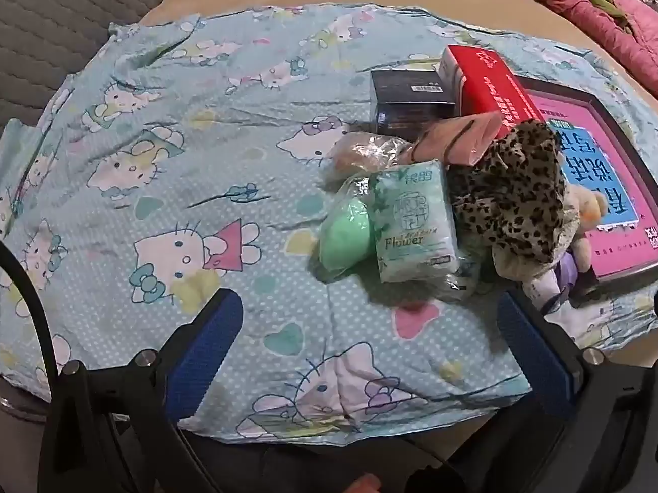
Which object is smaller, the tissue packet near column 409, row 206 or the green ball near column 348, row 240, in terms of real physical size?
the green ball
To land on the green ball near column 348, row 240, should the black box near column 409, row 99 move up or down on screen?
down
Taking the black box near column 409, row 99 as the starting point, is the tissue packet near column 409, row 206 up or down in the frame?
down
